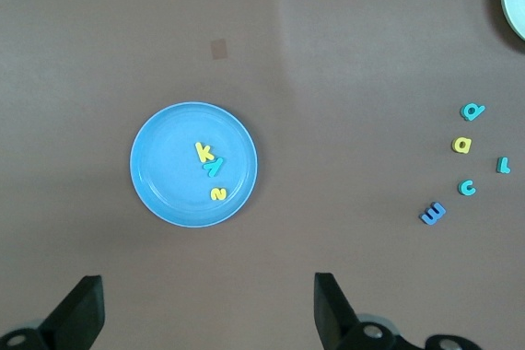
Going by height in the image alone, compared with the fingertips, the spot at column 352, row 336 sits lower.
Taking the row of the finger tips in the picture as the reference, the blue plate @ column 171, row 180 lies above it.
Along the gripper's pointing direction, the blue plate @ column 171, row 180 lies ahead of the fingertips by 16.2 in.
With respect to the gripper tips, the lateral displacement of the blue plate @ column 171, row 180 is 3.5 in left.
